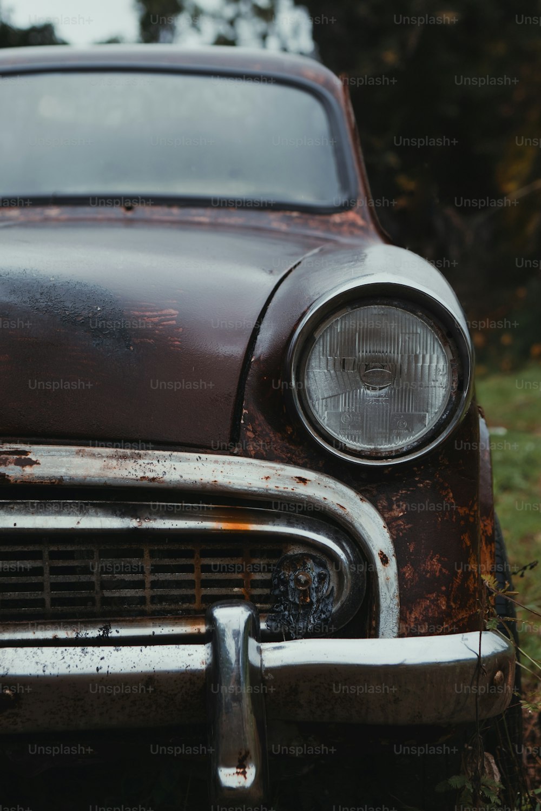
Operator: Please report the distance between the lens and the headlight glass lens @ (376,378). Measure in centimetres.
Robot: Around 124.8 centimetres.
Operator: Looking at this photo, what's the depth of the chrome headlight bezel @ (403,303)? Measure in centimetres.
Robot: Maybe 124.2 centimetres.
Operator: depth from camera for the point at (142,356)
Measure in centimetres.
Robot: It's 126.1 centimetres away.
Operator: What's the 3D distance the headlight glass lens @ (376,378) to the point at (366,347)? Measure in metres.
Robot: Around 0.036 metres.
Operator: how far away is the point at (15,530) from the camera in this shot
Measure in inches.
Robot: It's about 47.4 inches away.
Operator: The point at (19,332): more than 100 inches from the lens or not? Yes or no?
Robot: No.
